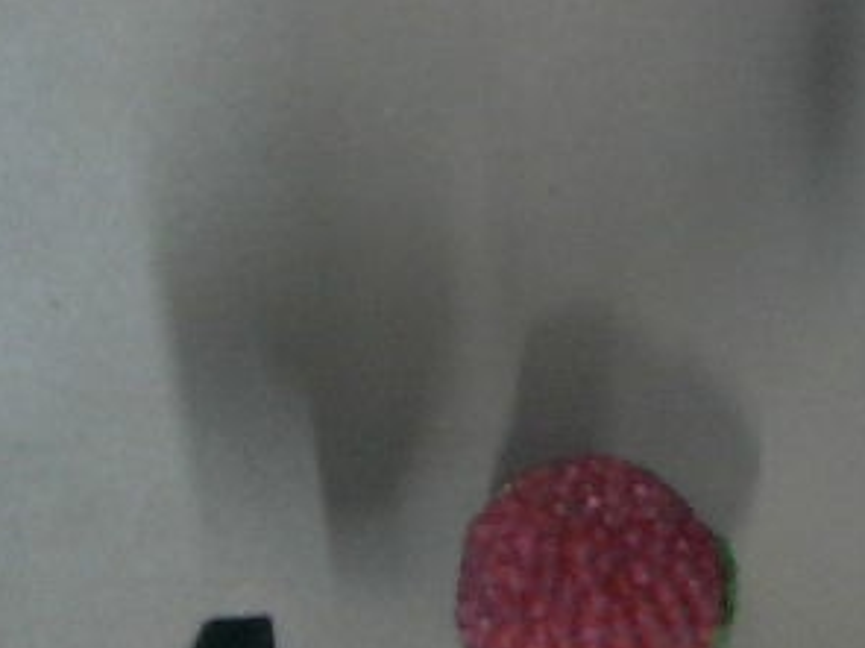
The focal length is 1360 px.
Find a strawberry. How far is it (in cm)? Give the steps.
Pixel: (596, 579)
Edge pixels: (458, 595), (728, 595)
Size in the image = 728 - 458 = 270 px
True size ~ 3.3 cm
Depth = focal length * true size / size in the image = 1360 * 3.3 / 270 = 16.6 cm
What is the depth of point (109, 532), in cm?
16.3
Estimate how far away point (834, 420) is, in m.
0.178
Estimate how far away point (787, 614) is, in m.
0.186
